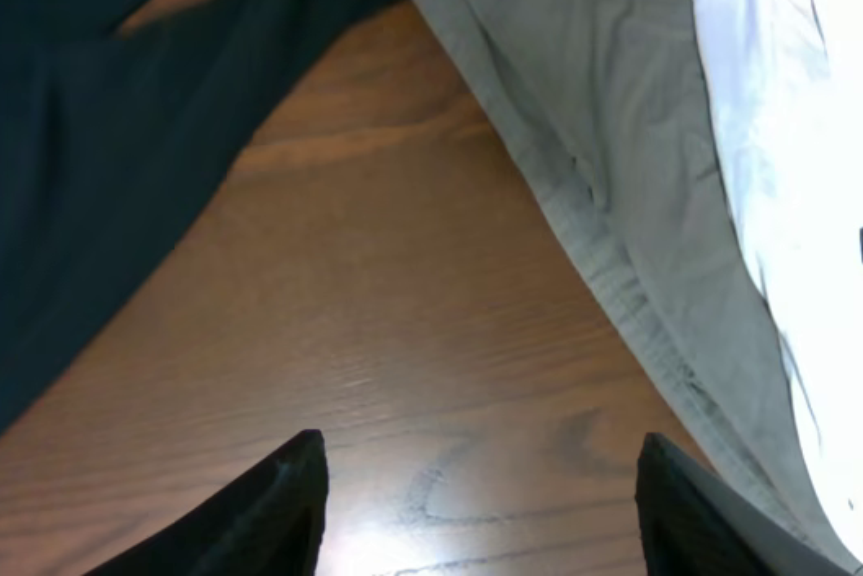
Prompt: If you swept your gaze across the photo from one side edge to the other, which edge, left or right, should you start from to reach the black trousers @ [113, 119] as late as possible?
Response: right

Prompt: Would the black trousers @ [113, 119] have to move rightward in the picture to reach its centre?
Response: yes

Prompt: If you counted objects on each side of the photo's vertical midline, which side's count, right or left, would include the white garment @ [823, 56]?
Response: right

